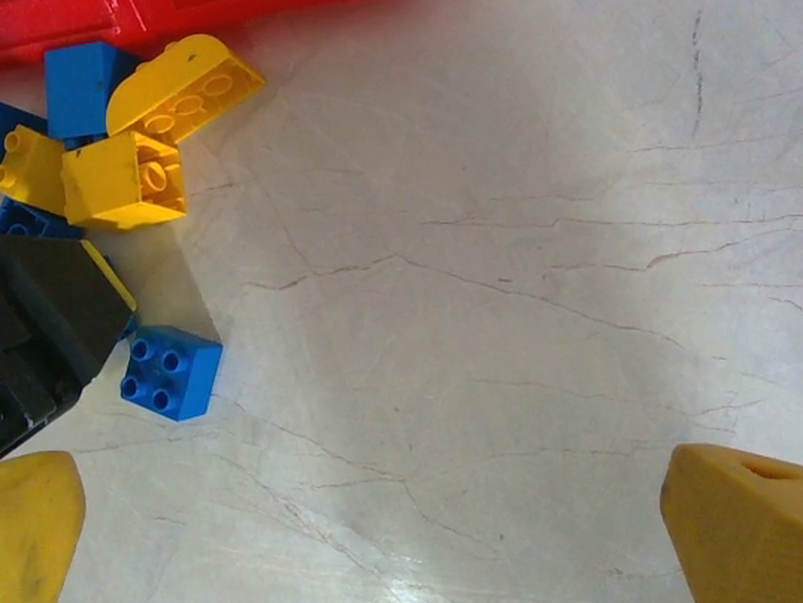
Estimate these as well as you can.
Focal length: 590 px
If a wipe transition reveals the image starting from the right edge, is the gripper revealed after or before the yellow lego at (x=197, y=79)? before
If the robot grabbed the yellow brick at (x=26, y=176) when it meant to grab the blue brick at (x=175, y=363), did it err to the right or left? left
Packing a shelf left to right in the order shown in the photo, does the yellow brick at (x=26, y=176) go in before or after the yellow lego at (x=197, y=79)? before
